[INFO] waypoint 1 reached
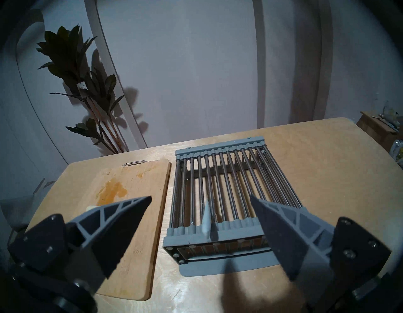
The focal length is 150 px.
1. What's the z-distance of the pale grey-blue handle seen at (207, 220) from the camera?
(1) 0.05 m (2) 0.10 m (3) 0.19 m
3
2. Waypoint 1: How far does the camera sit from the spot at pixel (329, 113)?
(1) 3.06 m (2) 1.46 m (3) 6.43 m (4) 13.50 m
2
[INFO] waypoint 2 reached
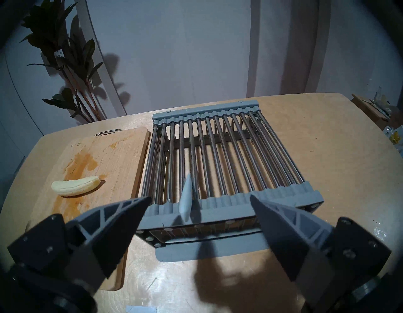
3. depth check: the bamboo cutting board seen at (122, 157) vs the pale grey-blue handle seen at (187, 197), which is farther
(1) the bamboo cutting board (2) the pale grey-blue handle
1
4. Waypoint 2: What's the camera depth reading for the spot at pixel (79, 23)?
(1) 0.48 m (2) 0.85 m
2
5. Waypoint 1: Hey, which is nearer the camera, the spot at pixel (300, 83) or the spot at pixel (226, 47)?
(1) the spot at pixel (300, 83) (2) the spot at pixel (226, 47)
2
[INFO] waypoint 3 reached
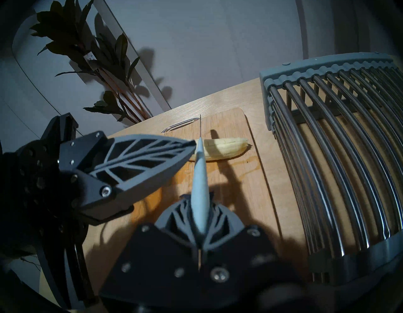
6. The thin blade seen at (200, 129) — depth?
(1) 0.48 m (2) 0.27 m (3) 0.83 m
2
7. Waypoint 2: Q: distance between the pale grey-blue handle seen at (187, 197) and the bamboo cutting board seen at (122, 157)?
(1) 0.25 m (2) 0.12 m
1
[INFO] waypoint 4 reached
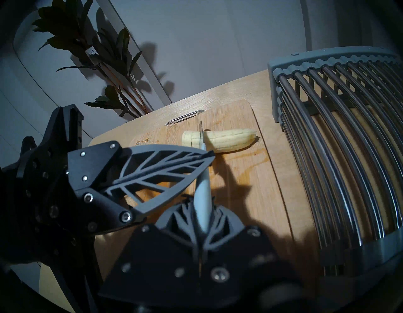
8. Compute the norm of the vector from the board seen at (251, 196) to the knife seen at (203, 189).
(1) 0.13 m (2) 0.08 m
2
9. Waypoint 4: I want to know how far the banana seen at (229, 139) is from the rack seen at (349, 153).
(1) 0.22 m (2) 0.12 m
2
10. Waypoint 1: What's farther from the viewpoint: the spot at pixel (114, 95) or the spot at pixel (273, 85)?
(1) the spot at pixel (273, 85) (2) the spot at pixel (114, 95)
1
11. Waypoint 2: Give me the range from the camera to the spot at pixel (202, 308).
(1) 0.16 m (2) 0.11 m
1
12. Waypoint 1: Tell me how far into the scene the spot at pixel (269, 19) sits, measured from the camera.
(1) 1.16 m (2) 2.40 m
1
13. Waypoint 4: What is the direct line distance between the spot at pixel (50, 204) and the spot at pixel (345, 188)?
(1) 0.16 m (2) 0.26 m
1
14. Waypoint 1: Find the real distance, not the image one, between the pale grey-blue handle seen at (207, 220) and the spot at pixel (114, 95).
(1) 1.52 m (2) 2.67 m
1
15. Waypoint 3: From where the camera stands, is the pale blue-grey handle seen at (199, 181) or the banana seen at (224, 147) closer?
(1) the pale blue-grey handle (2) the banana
1
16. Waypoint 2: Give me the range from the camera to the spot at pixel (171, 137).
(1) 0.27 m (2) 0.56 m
1
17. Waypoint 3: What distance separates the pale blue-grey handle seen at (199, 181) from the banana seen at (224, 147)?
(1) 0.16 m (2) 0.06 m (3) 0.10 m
3
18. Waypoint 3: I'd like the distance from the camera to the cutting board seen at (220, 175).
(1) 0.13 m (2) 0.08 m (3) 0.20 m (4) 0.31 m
3
